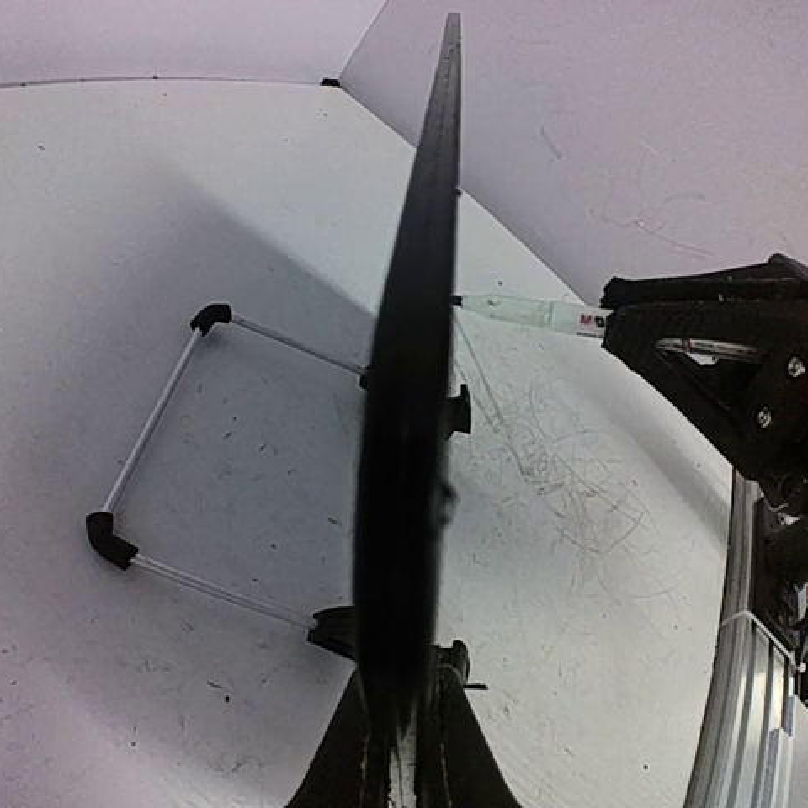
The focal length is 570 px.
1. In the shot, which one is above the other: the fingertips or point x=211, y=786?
the fingertips
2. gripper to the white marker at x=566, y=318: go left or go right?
right
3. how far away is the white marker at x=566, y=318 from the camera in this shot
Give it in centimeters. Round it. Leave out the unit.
17
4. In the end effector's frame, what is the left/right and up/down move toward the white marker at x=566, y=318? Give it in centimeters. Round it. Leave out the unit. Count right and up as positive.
(5, 3)
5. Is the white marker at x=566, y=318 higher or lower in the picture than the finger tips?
higher
